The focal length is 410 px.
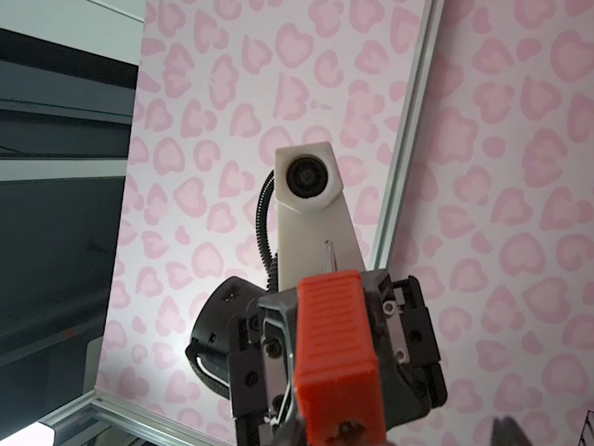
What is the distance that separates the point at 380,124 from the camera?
68.4 centimetres

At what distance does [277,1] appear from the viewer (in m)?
0.740

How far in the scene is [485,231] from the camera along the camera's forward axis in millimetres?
630

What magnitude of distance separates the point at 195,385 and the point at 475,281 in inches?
23.04

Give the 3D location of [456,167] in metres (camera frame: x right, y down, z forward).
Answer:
(0.263, -0.085, 0.638)

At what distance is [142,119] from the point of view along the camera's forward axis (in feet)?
2.925

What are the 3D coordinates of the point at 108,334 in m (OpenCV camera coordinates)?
(-0.367, 0.213, 0.979)

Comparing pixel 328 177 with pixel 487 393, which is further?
pixel 487 393

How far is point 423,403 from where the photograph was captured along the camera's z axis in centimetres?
18.7

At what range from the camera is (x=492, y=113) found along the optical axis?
60.2 cm

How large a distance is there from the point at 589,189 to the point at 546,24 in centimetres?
24.8

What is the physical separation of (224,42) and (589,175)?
0.666 m

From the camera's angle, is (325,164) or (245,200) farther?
(245,200)

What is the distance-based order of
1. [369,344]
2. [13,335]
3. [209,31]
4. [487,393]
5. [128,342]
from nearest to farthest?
[369,344] → [487,393] → [209,31] → [128,342] → [13,335]

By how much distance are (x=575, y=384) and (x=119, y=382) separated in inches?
34.83

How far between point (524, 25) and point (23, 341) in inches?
114.09

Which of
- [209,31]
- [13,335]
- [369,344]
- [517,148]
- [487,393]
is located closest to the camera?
[369,344]

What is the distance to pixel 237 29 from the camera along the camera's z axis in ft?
2.562

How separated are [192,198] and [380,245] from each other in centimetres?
38.7

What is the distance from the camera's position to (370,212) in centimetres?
71.0

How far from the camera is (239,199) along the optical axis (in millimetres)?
821

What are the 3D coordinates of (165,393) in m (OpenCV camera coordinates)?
(-0.247, 0.318, 0.932)
